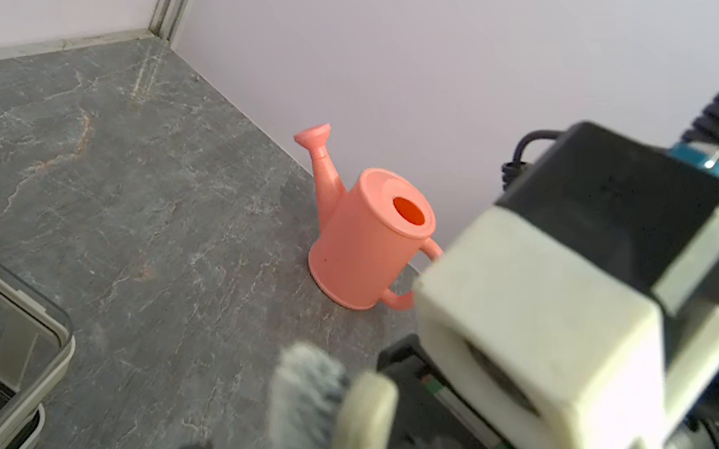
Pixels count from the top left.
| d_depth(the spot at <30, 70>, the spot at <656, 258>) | 493 mm |
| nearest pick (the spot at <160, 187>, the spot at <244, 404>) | The spot at <244, 404> |
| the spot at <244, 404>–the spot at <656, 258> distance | 430 mm |
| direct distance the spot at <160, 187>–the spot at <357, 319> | 252 mm |
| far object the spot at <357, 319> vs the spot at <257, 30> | The spot at <257, 30> |
